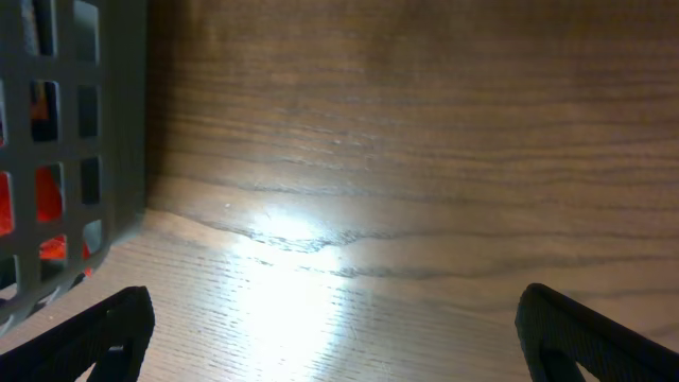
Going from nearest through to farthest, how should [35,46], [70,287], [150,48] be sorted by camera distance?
[35,46]
[70,287]
[150,48]

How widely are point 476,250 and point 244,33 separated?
7.05 inches

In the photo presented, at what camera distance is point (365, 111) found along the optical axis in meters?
0.19

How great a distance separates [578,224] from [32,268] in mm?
262

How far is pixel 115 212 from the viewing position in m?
0.20

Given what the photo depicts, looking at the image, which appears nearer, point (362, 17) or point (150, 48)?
point (362, 17)

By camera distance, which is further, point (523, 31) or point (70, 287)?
point (70, 287)

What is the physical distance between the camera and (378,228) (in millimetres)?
201

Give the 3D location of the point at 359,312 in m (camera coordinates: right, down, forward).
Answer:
(0.014, 0.077, 0.215)

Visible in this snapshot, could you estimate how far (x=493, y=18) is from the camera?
165mm

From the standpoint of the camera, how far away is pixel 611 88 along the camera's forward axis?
160 millimetres

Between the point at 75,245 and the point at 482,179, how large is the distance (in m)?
0.21

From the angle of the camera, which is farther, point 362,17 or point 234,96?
point 234,96

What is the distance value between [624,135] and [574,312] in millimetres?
135

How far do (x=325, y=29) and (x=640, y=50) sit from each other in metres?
0.15

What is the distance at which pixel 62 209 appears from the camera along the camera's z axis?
164 millimetres

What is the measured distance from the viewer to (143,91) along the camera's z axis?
0.21 metres

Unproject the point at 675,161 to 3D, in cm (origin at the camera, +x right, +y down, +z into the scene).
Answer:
(15.9, -1.3, 16.0)

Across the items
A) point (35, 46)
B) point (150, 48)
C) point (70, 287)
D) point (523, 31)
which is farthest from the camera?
point (150, 48)

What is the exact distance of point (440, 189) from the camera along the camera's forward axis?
0.19 meters

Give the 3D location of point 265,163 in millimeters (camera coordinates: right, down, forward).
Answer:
(-43, -15, 209)

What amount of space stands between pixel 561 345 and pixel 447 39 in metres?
0.15

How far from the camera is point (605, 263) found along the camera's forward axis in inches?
6.94
